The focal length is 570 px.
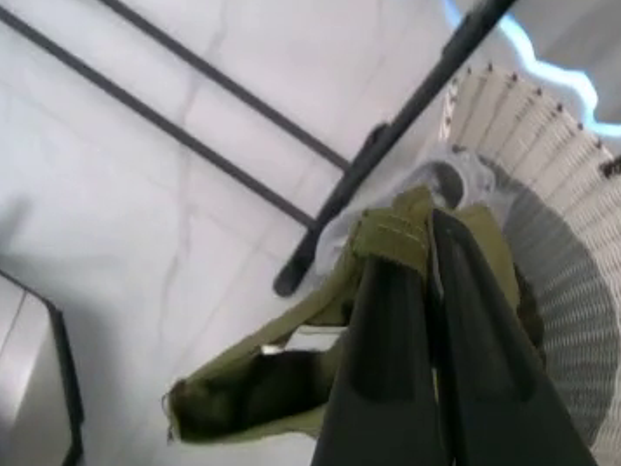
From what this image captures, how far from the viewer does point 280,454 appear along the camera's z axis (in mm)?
890

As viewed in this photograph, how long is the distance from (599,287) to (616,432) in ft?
0.677

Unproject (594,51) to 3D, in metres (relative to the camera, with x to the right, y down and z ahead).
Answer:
(0.661, -0.425, 1.245)

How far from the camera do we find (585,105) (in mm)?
1336

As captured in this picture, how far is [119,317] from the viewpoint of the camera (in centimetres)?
89.5

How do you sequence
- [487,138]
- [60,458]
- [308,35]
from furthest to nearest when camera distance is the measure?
[308,35] > [487,138] > [60,458]

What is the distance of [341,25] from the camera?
3.990 feet

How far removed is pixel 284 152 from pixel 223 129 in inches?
4.60

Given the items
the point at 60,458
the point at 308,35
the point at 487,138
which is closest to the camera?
the point at 60,458

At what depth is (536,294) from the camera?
2.953ft

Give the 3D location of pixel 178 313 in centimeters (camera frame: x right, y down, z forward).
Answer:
(-20.7, 13.0, 92.1)

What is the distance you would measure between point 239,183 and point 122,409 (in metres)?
0.417

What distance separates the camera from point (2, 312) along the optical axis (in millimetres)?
624

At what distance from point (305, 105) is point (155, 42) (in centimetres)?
29.5

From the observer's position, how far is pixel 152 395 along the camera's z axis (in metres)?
0.870

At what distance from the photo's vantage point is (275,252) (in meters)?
1.000

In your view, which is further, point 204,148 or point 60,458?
point 204,148

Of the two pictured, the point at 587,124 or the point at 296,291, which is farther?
the point at 587,124

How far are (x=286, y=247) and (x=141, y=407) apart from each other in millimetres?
346

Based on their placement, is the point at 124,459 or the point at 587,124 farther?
the point at 587,124

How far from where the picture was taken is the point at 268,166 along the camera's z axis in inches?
41.49

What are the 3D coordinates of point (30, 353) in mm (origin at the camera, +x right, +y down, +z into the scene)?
(-291, 127, 619)

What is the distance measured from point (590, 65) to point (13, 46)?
1204 mm
